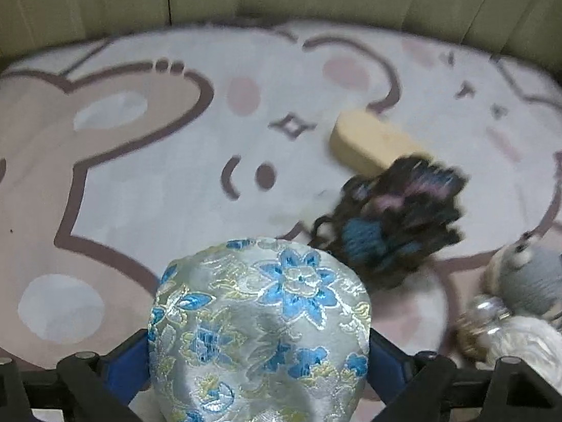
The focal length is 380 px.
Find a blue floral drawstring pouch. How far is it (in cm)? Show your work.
Location: (259, 334)
Edges: (148, 339), (368, 339)
Size in pixels = 368 - 148 = 220 px
Actual size ≈ 7.5 cm
Depth = focal length * actual size / size in pixels = 380 * 7.5 / 220 = 13.0 cm
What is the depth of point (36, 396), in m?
0.083
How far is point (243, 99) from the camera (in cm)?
30.2
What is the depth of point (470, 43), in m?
0.376
